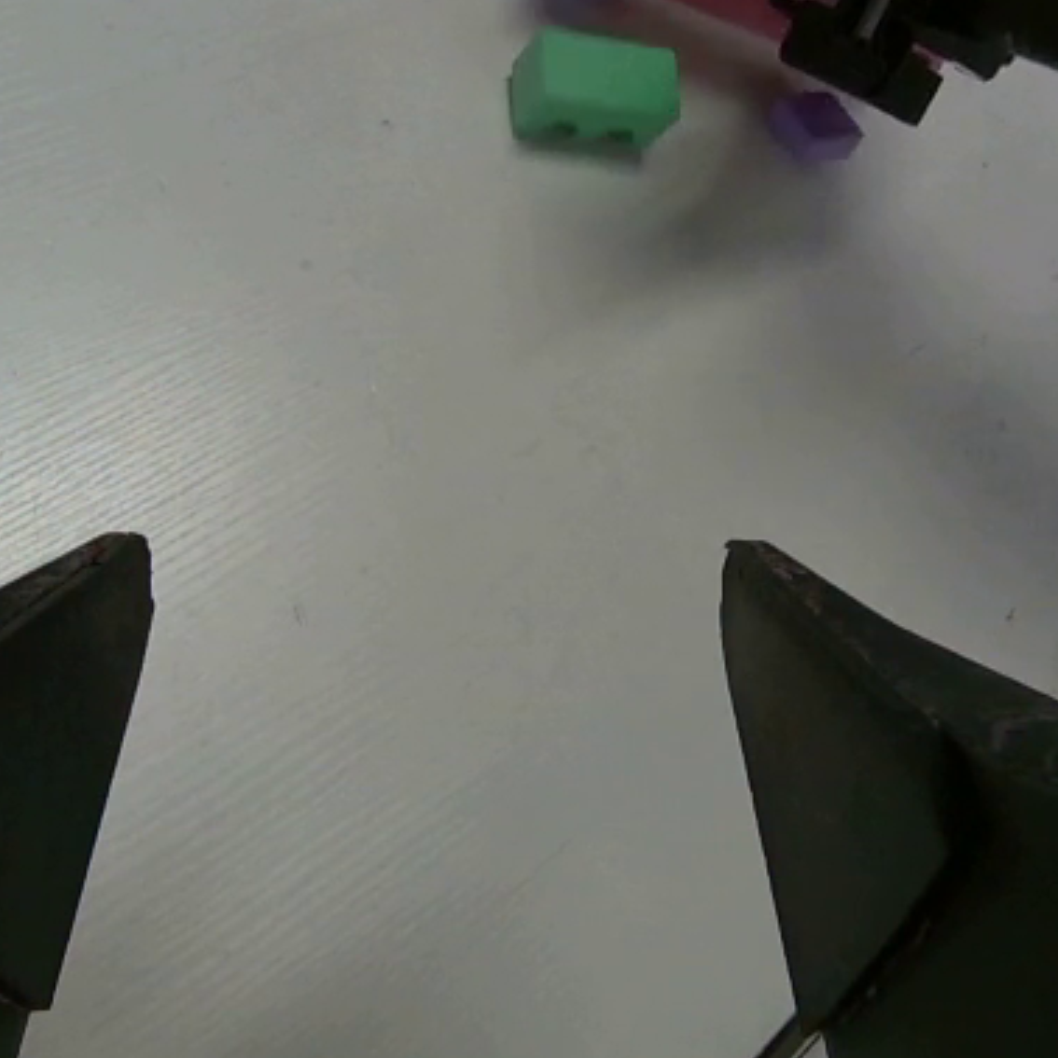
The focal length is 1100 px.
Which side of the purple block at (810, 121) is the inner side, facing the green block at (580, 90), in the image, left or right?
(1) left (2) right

(1) left

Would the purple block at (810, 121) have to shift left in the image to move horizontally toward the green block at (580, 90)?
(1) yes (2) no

(1) yes

